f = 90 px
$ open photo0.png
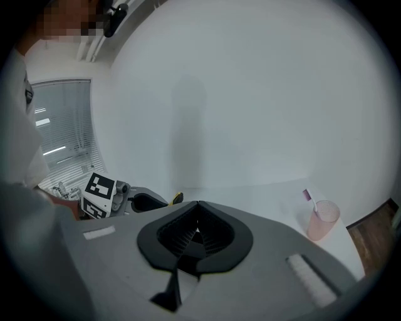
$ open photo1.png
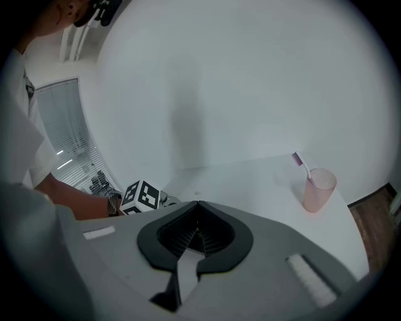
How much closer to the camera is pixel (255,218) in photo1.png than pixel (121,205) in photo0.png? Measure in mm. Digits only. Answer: 93
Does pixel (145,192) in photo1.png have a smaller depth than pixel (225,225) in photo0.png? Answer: no
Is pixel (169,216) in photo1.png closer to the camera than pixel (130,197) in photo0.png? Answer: yes
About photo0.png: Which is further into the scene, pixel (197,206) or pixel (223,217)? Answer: pixel (197,206)
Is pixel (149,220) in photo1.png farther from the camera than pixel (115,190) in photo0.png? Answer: no
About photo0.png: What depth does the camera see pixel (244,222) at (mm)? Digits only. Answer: 65
